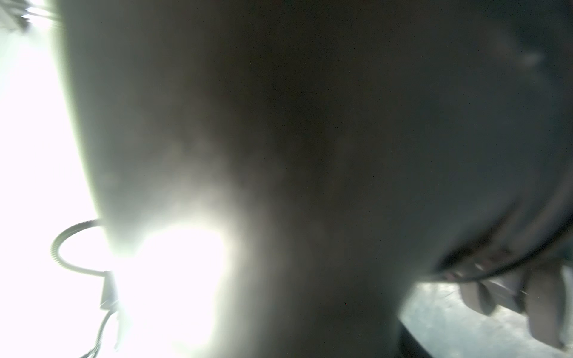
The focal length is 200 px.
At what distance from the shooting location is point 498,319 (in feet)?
0.61

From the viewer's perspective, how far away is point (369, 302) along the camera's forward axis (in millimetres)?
79

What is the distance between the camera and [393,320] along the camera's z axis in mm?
73

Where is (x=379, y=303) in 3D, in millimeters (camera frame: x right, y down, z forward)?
(34, 44, 75)

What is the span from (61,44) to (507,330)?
339mm

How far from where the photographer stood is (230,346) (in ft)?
0.23

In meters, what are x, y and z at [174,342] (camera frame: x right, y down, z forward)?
(-0.040, 0.054, 0.071)

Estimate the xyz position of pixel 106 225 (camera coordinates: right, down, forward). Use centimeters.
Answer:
(-6.8, 1.7, 7.6)

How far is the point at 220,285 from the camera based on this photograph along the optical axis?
7.8 cm

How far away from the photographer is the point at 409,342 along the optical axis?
0.214 ft

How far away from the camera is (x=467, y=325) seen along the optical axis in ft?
0.68

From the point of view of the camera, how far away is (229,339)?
72 mm

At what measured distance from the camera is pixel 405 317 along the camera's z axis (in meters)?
0.26
